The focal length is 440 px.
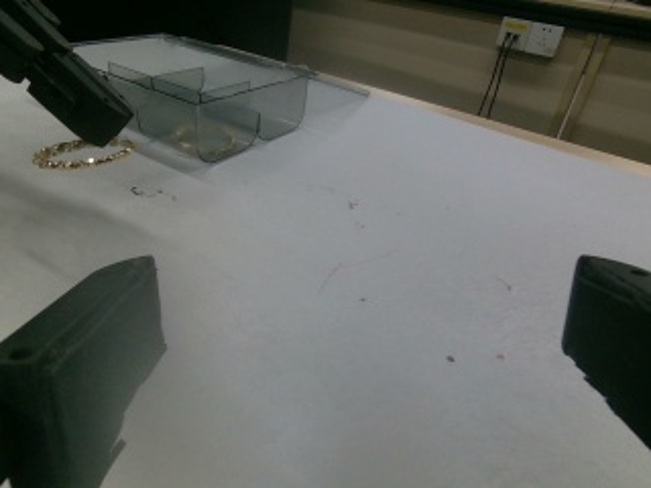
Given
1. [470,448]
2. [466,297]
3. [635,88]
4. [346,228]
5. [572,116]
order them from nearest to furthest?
1. [470,448]
2. [466,297]
3. [346,228]
4. [635,88]
5. [572,116]

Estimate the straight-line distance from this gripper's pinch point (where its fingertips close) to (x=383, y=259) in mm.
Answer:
122

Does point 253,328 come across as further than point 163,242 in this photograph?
No

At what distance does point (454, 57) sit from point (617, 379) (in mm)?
1435

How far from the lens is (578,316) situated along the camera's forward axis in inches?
3.50

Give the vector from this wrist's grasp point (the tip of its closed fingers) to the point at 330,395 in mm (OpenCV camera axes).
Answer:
(-6, 48, 47)

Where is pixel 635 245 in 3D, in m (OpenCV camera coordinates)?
(0.190, 0.001, 0.270)

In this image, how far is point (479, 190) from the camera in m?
0.312

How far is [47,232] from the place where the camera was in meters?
0.222

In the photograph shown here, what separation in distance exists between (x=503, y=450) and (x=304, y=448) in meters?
0.067

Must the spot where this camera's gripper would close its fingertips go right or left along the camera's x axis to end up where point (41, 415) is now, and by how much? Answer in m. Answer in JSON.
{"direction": "left", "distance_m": 0.043}

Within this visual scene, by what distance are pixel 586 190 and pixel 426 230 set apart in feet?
0.507

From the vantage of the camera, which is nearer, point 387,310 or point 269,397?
point 269,397

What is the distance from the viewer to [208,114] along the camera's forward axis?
282 mm

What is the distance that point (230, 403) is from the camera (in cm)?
15.3

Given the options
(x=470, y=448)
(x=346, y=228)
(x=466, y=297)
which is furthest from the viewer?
(x=346, y=228)

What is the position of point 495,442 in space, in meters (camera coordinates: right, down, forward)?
(0.058, 0.068, 0.150)

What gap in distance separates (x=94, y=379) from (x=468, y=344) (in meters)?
0.159

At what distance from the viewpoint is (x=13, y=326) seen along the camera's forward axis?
0.555 feet

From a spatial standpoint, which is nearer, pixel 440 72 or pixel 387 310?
pixel 387 310

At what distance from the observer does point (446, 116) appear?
432 millimetres

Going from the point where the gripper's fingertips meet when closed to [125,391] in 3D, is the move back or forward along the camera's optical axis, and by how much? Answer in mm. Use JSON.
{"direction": "back", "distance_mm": 43}

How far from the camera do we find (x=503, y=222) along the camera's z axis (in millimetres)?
277

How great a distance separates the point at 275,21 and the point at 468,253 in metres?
1.281

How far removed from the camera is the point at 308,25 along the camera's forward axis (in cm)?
153.9

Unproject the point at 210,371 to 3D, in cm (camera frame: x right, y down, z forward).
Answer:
(-4.3, 4.7, 16.3)

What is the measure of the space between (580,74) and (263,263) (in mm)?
1316
